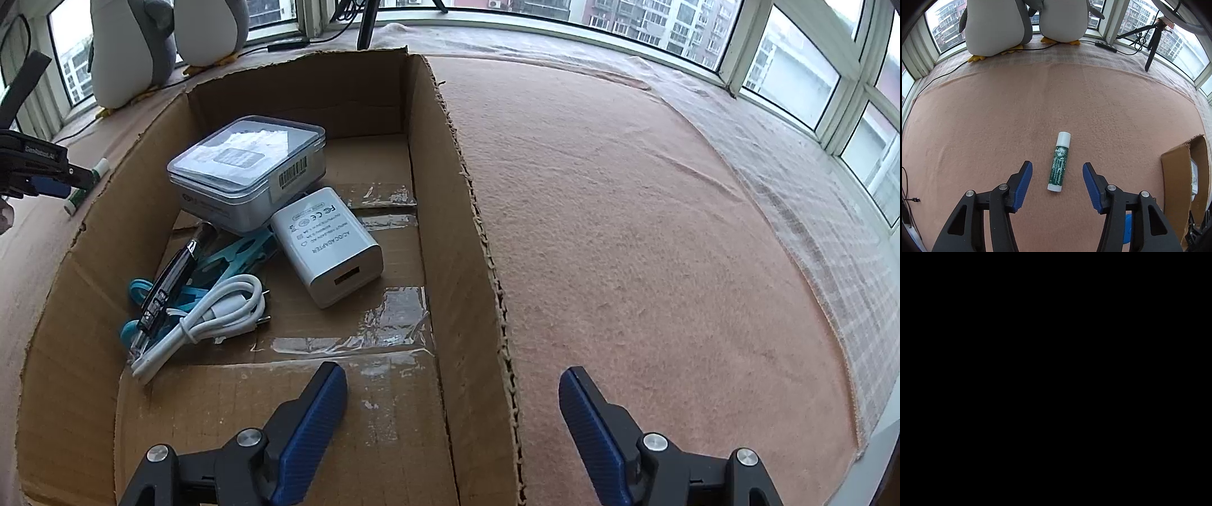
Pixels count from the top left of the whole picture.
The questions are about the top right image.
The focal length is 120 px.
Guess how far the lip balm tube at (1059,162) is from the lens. Its depth is about 5.1 in.
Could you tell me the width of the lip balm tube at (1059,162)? Close to 0.6 in.
